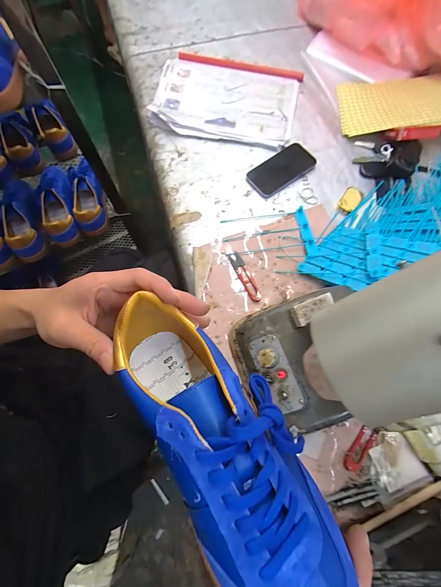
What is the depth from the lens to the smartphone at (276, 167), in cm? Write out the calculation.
Edge pixels: (253, 189), (308, 152)
Real size parallel to the image plane: about 14.0 cm
Size in the image = sqrt((308 - 253)^2 + (189 - 152)^2) = 66 px
Focal length: about 270 px
Distance = focal length * real size / size in the image = 270 * 14.0 / 66 = 57.3 cm
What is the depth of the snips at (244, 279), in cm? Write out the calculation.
Edge pixels: (231, 252), (259, 302)
Real size parallel to the image plane: about 10.1 cm
Size in the image = sqrt((259 - 231)^2 + (302 - 252)^2) = 57 px
Distance = focal length * real size / size in the image = 270 * 10.1 / 57 = 47.8 cm
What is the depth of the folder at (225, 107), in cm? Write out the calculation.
Edge pixels: (156, 90), (294, 115)
Real size parallel to the image plane: about 32.2 cm
Size in the image = sqrt((294 - 156)^2 + (115 - 90)^2) = 140 px
Distance = focal length * real size / size in the image = 270 * 32.2 / 140 = 62.1 cm
